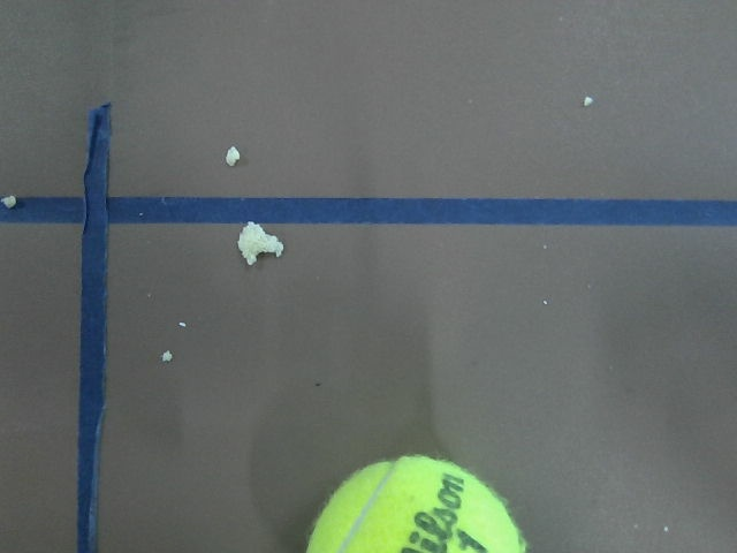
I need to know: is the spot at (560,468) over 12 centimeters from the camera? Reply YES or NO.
YES
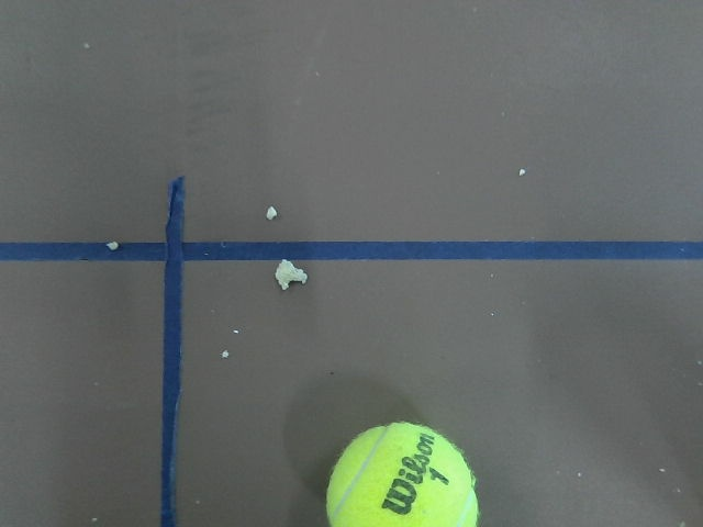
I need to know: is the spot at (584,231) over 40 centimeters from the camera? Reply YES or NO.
NO
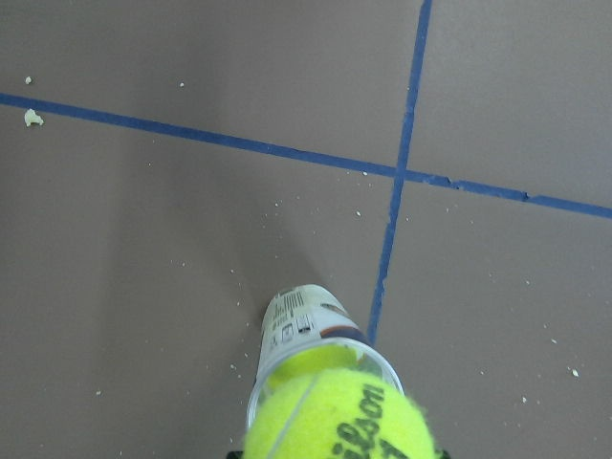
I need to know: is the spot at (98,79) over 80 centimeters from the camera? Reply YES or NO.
NO
